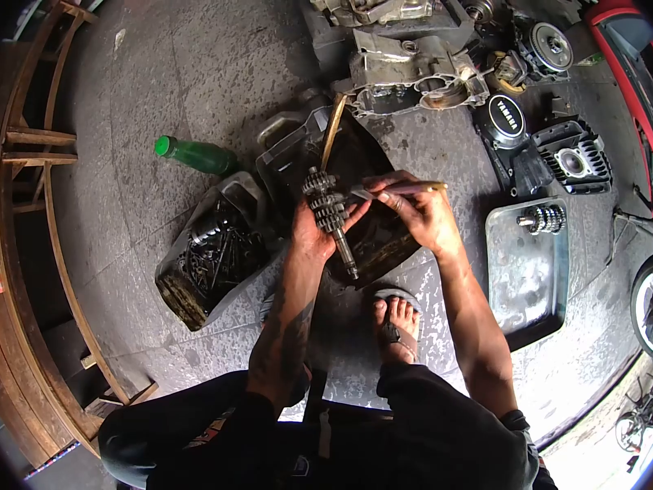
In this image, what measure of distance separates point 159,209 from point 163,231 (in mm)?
57

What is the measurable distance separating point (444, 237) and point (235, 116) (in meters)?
0.479

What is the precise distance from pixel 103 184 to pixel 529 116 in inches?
47.29

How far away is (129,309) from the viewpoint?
1.893ft

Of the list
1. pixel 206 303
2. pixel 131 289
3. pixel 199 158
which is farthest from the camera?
pixel 131 289

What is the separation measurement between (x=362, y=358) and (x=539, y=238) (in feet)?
1.684

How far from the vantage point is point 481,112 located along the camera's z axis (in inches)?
15.59

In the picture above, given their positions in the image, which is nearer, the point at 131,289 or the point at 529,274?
the point at 529,274

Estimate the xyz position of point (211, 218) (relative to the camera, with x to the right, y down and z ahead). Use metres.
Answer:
(-0.224, -0.050, 0.450)

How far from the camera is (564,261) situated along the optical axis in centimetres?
41.1

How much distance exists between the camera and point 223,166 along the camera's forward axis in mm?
423

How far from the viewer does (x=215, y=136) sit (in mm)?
484

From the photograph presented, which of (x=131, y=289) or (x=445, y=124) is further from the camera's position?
(x=131, y=289)

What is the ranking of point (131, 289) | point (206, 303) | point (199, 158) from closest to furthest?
point (199, 158), point (206, 303), point (131, 289)

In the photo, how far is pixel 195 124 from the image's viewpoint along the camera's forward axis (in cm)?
48.4

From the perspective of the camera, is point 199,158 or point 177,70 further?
point 177,70

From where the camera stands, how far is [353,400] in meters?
0.546

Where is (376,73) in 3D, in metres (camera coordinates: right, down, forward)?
(0.074, -0.260, 0.311)

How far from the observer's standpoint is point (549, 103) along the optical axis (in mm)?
368

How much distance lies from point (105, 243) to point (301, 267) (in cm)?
68.5

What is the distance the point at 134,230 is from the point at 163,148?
1.343 ft

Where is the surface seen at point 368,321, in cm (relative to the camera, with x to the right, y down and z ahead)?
(9.0, 16.3, 51.5)

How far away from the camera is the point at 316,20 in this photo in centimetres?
29.4
